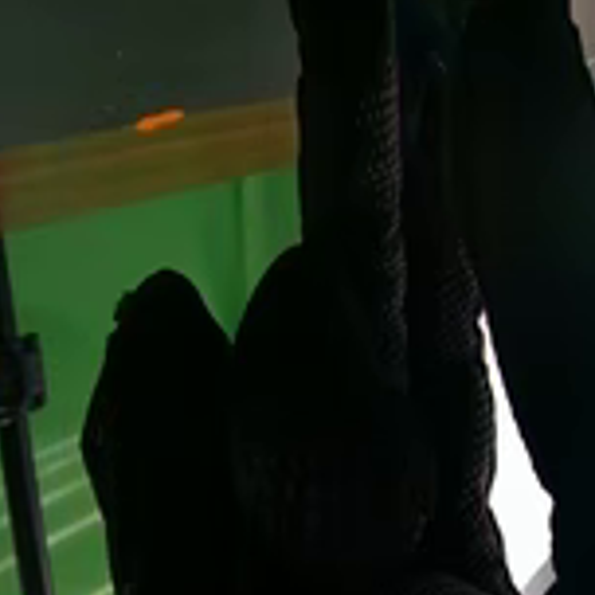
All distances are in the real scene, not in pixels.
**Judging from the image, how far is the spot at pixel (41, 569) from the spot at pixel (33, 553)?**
Looks like 0.8 cm.

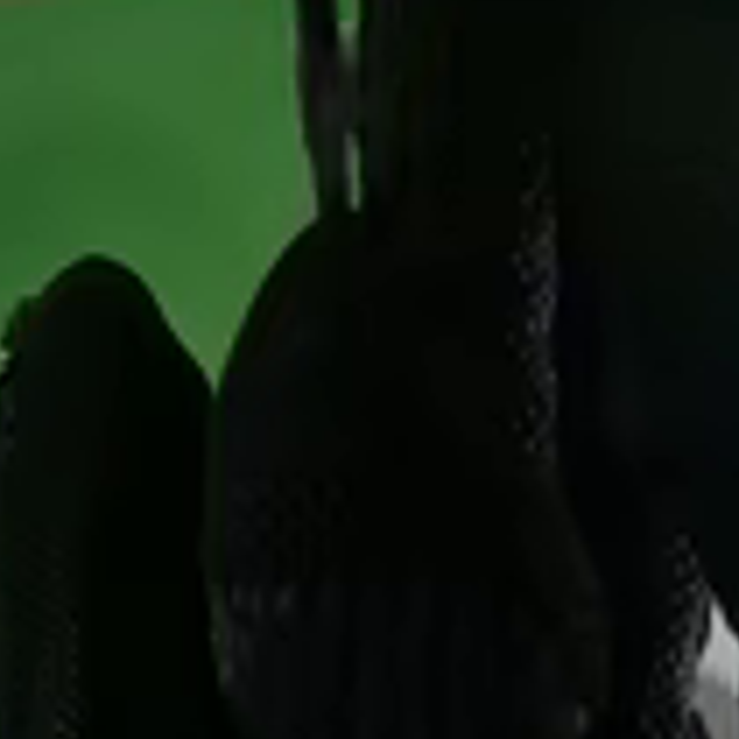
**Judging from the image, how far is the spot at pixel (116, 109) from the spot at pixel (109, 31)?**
Looks like 6.4 cm.

